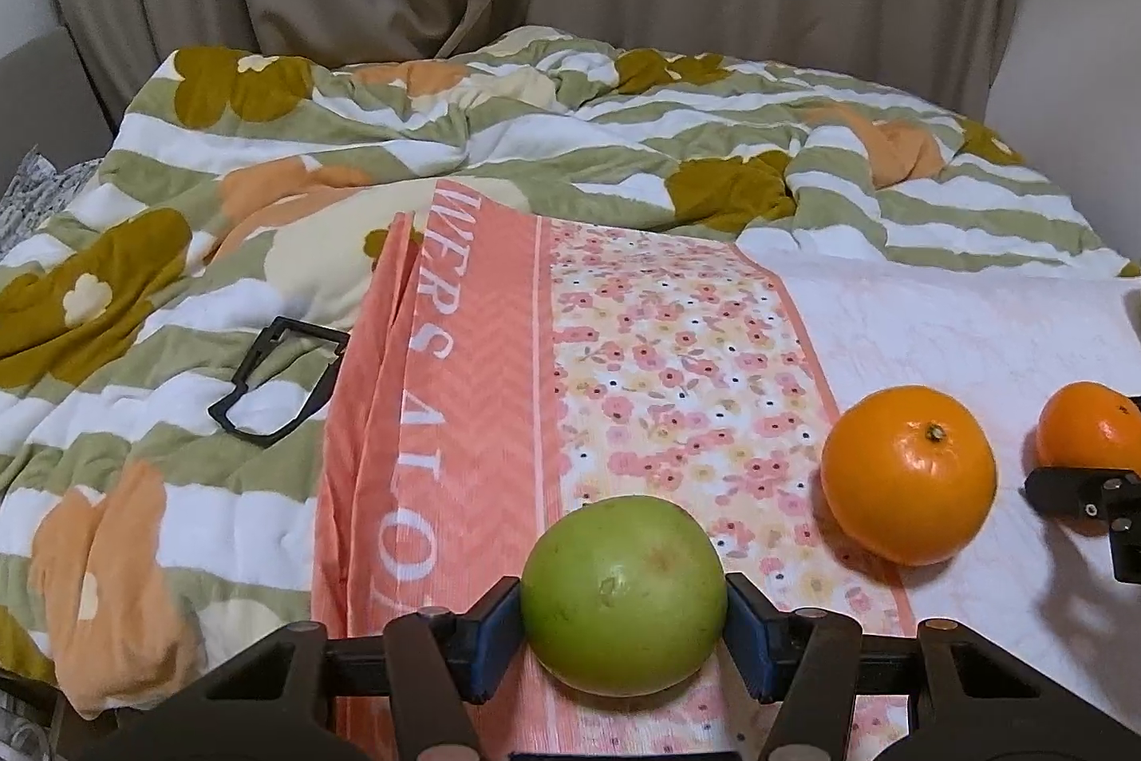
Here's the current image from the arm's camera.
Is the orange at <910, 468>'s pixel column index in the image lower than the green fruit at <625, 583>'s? no
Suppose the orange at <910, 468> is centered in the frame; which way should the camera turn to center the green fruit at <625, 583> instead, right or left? left
